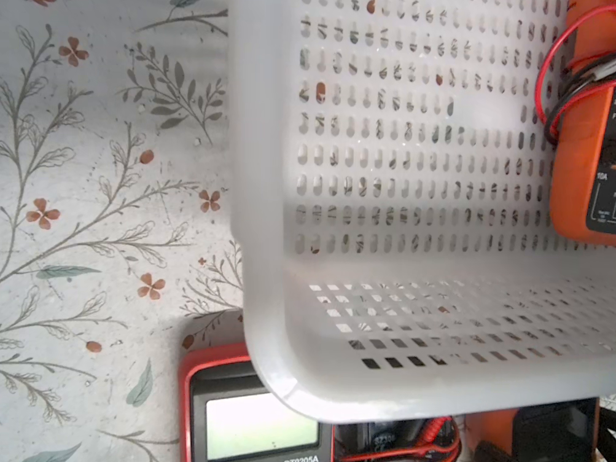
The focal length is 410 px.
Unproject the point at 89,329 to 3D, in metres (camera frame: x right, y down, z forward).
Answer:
(-0.117, 0.050, 0.210)

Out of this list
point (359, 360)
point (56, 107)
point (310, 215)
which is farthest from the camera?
point (310, 215)

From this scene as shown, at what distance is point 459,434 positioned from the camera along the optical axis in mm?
261

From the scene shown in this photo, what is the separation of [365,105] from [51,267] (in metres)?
0.196

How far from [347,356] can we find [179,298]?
10.5 cm

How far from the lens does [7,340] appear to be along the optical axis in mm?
198

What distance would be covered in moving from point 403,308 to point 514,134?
0.483 feet

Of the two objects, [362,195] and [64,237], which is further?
[362,195]

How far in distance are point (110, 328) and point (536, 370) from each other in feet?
0.673

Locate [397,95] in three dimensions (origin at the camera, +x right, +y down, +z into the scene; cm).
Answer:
(5.3, -7.6, 26.4)

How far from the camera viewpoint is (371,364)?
0.166 metres

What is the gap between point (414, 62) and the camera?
0.264 m

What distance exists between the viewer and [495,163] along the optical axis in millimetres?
289

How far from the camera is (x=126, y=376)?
0.217m

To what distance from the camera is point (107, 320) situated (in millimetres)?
213

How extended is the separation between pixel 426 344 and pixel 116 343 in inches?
6.33

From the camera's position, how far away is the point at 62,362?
20.6cm

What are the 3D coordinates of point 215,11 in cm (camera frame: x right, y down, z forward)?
(-4.9, -10.6, 22.4)

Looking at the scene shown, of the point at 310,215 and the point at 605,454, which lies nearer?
the point at 310,215

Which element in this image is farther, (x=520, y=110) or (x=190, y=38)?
(x=520, y=110)

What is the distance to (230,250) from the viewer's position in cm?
23.3

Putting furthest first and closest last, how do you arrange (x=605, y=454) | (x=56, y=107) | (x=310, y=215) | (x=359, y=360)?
(x=605, y=454)
(x=310, y=215)
(x=56, y=107)
(x=359, y=360)

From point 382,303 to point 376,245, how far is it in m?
0.053
